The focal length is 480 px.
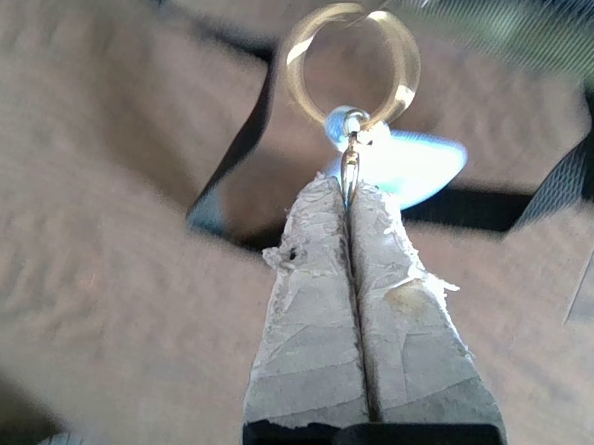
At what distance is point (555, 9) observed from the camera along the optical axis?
0.091m

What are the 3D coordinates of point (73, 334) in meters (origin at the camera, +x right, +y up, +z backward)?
(-0.180, -0.090, -0.388)

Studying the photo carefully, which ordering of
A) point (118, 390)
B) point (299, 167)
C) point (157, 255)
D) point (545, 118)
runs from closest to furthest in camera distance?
point (545, 118), point (299, 167), point (157, 255), point (118, 390)

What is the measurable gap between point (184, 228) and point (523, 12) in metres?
0.261

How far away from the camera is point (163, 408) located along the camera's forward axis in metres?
0.389

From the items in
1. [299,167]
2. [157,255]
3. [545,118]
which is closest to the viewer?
[545,118]

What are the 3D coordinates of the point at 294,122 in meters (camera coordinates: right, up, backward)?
(-0.001, 0.058, -0.276)

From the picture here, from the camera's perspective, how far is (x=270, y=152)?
286 mm

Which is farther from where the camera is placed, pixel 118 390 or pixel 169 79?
pixel 118 390

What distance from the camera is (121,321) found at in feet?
1.206

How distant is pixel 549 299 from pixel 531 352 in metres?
0.037

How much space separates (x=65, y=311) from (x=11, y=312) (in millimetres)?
57

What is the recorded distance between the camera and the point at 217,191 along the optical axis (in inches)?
12.04

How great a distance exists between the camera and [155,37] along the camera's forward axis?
280 millimetres

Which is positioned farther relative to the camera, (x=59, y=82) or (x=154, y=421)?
(x=154, y=421)

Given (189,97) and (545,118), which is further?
(189,97)

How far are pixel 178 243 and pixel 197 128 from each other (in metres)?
0.082

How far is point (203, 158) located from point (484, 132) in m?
0.164

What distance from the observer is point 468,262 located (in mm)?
275

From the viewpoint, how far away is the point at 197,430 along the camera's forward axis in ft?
1.272

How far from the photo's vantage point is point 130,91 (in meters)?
0.297

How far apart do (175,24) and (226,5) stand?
0.033m

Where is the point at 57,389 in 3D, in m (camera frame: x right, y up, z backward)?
(-0.208, -0.145, -0.417)
